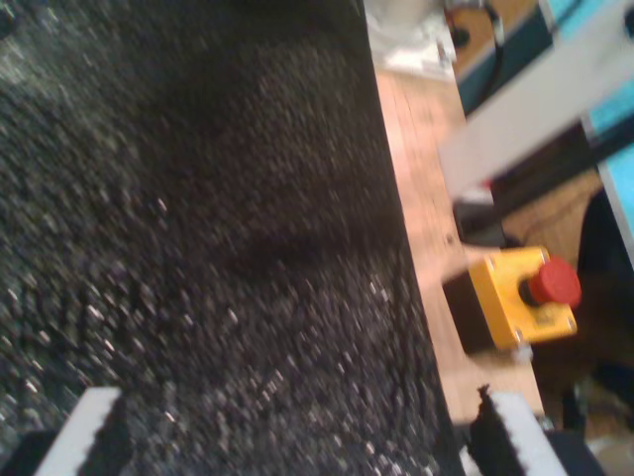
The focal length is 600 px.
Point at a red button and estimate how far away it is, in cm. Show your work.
Location: (556, 283)
Opposite edges: (539, 269), (576, 306)
Span in pixels = √((576 − 539)² + (306 − 269)²) = 52 px
Actual span ≈ 3.9 cm
Depth = focal length × actual span / span in pixels = 600 × 3.9 / 52 = 45.0 cm
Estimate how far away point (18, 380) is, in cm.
25.9
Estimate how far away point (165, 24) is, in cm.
39.5
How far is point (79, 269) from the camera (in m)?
0.29
